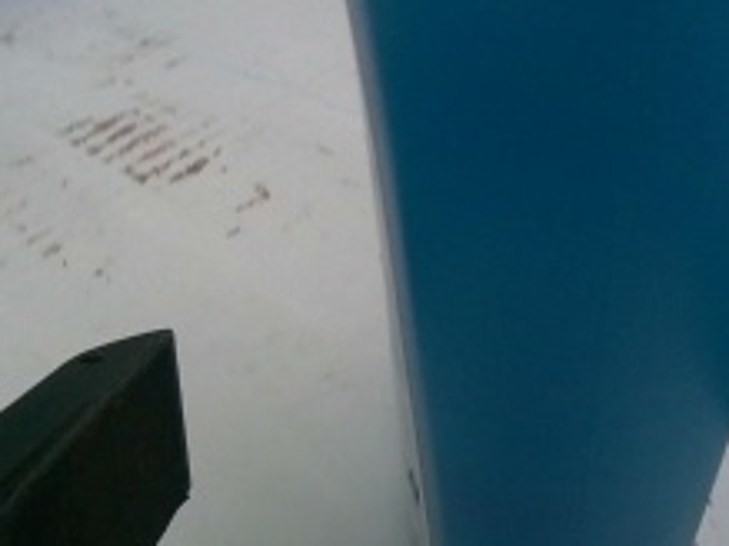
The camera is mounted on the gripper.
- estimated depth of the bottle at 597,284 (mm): 63
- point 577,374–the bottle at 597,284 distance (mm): 11
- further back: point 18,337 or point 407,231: point 18,337
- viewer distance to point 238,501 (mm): 159
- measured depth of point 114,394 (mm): 80
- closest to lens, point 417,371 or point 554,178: point 554,178
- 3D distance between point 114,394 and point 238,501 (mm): 87
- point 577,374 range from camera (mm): 70
